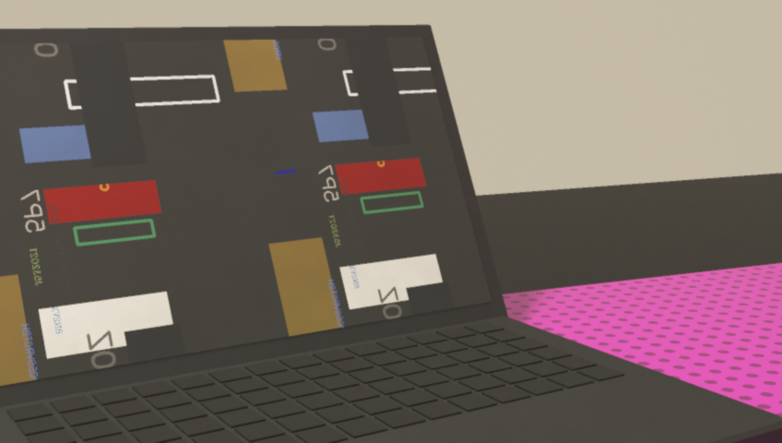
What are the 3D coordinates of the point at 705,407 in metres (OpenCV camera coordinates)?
(0.139, 0.082, 0.478)

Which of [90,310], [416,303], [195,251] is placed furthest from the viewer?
[416,303]

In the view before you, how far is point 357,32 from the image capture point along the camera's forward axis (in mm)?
642

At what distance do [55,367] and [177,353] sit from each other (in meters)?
0.058

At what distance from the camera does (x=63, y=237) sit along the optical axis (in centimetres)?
52.2

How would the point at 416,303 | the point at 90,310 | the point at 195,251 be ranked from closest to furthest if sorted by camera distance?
the point at 90,310 < the point at 195,251 < the point at 416,303

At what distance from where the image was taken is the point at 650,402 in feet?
1.590

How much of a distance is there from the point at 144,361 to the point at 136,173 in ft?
0.313

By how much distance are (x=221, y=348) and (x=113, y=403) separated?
0.229ft

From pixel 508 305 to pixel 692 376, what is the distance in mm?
164

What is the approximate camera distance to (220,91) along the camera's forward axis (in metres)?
0.587

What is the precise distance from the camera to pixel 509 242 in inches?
158.93

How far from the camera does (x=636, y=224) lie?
4362 millimetres

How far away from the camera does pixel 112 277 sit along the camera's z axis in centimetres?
52.8

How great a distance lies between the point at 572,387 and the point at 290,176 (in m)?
0.192

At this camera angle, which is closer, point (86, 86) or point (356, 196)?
point (86, 86)

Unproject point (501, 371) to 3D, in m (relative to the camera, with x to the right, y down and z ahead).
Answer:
(0.053, 0.073, 0.527)

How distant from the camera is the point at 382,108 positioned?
63.3cm

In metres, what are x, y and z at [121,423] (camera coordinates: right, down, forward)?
(-0.115, 0.086, 0.464)

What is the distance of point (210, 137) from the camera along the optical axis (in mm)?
575

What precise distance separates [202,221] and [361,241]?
9.1 cm

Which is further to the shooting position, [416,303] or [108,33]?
[416,303]

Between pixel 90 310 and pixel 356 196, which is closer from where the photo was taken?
pixel 90 310
